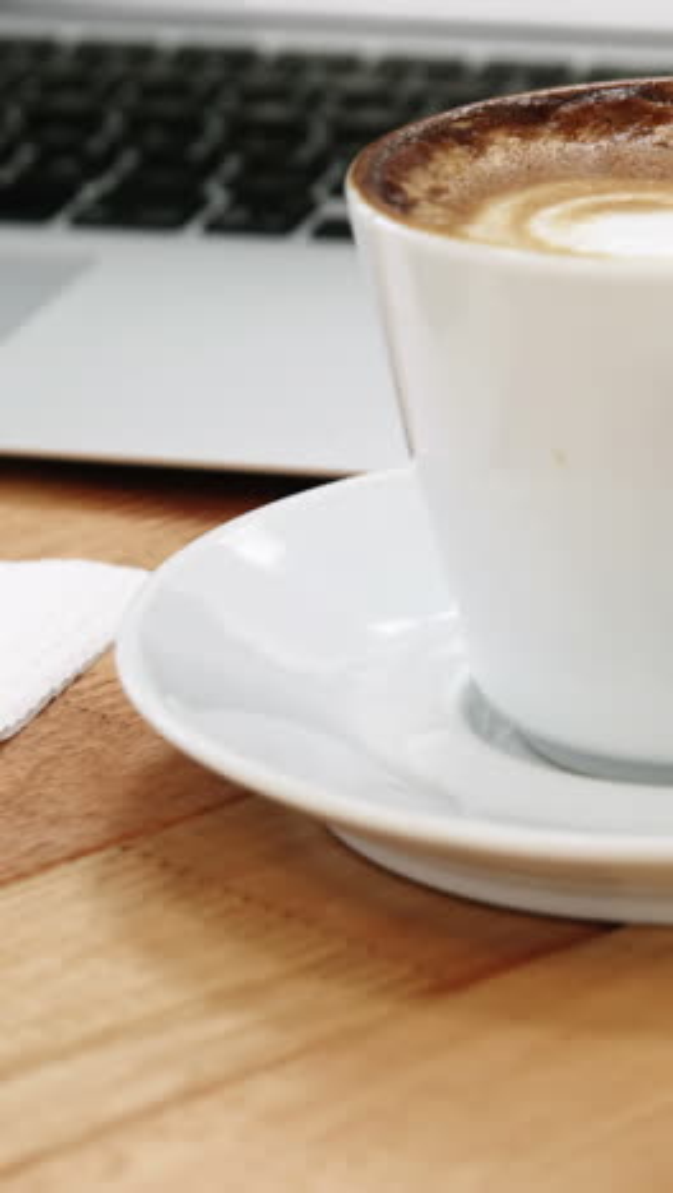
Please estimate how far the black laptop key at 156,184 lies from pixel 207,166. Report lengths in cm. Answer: 1.9cm
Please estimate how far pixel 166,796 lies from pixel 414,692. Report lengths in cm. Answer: 3.9cm
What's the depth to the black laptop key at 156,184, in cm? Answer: 61.5cm
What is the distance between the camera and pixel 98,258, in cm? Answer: 60.2cm
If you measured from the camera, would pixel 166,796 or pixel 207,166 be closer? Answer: pixel 166,796
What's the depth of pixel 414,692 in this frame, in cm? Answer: 44.9cm
